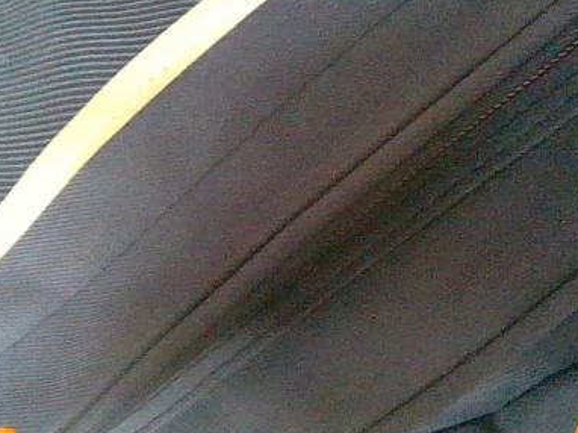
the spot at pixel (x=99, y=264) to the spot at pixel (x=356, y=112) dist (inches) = 2.7
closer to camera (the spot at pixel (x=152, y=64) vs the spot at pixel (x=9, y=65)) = spot at pixel (x=152, y=64)
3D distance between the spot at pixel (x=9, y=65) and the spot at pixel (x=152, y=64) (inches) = 2.2
